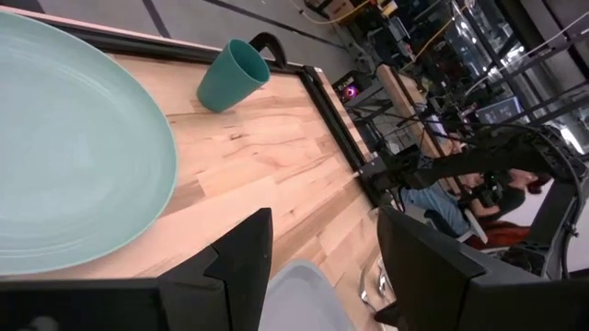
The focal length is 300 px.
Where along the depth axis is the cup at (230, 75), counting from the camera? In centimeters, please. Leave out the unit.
42.8
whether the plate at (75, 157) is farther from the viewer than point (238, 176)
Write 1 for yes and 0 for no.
0
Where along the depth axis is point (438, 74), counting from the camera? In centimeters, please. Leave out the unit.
420.7
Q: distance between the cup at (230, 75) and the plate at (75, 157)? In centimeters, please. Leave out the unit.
21.9
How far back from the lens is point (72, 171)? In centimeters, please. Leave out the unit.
29.8
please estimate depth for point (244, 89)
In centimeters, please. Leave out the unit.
44.8
